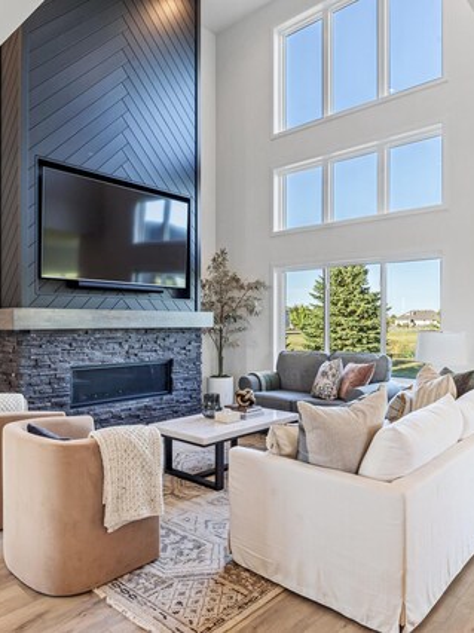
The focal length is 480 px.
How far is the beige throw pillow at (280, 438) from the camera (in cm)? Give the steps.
Opposite edges: (288, 423), (288, 457)
True size ≈ 16.3 cm
Size in the image = 457 − 423 = 34 px
Distance from the camera = focal length × true size ÷ size in the image = 480 × 16.3 ÷ 34 = 230.1 cm
